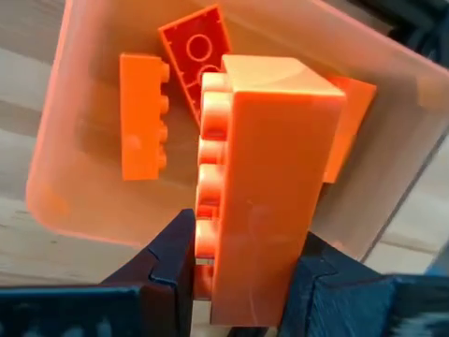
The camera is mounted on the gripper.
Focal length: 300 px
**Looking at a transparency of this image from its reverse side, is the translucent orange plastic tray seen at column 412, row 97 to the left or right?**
Left

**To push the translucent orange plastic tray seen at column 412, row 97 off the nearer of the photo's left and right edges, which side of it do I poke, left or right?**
Left

